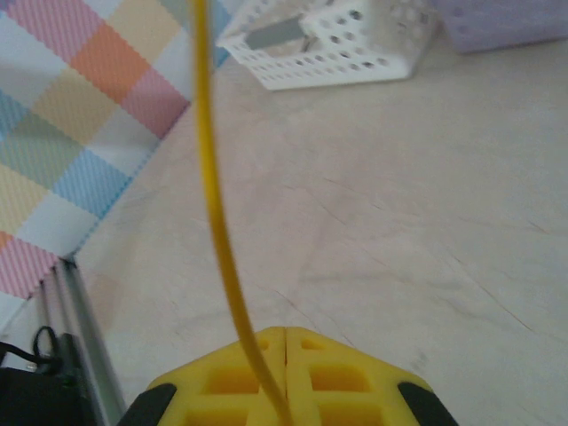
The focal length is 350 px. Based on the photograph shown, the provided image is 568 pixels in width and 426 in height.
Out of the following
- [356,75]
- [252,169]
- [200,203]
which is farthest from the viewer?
[200,203]

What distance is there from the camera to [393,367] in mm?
69

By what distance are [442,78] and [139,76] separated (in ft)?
1.622

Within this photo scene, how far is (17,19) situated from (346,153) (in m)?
0.500

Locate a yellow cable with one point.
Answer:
(213,178)

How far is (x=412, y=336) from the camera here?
182 mm

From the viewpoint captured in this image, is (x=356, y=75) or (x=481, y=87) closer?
(x=481, y=87)

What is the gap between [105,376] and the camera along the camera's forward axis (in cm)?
32.8

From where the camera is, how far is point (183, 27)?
0.601 meters

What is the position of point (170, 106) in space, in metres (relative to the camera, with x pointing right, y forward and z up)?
(-0.196, 0.625, 0.193)

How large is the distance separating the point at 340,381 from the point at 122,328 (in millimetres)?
338

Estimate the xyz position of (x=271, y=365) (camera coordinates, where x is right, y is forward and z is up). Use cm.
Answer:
(-0.2, 7.0, -3.1)

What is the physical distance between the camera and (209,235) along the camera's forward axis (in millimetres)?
345

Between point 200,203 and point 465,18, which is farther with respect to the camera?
point 200,203

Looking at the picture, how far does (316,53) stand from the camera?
0.308 m

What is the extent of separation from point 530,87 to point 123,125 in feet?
1.852

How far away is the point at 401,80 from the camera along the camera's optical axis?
0.962 feet

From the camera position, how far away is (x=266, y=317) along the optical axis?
0.248m
